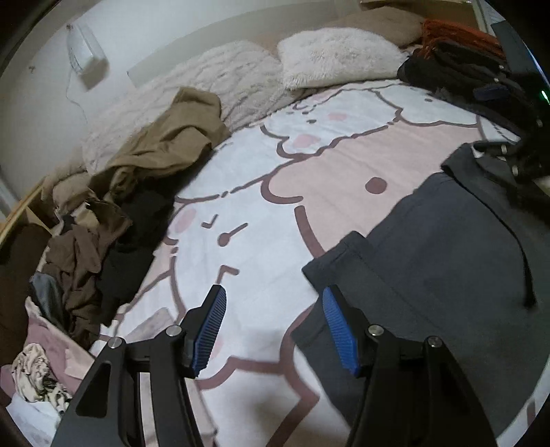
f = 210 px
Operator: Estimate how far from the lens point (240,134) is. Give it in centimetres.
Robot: 44.9
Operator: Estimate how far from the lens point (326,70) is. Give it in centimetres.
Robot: 39.9
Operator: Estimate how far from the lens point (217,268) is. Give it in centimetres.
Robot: 22.8
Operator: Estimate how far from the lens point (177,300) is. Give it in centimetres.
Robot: 22.3
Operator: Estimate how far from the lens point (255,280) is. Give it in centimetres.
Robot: 19.8
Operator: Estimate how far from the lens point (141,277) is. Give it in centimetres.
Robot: 27.0
